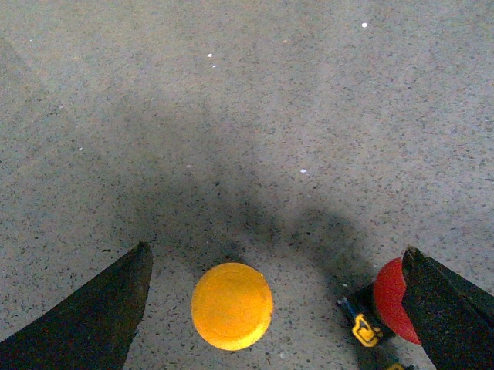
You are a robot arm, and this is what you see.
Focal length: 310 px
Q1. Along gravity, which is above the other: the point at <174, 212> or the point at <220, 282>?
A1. The one that's higher is the point at <220, 282>.

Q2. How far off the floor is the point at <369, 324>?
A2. Relative to the floor, the height of the point at <369, 324> is 3.8cm.

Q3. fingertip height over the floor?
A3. To bring its tips level with the floor, the hand must descend 11.8cm.

